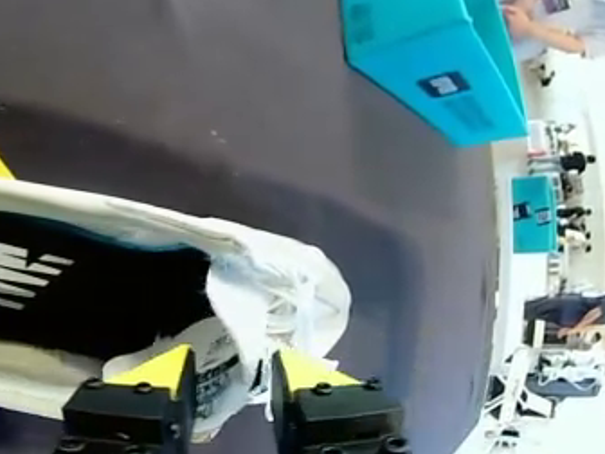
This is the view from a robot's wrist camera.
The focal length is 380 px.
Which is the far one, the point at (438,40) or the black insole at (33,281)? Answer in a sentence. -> In terms of distance to the camera, between the point at (438,40) and the black insole at (33,281) the larger belongs to the point at (438,40).
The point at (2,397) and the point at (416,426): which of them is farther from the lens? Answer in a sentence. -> Seen from the camera, of the point at (2,397) and the point at (416,426) the further one is the point at (416,426).
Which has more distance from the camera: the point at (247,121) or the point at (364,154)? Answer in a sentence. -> Between the point at (364,154) and the point at (247,121), the more distant from the lens is the point at (364,154).
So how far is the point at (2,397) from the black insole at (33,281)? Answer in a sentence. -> The straight-line distance between the point at (2,397) and the black insole at (33,281) is 5.5 cm.
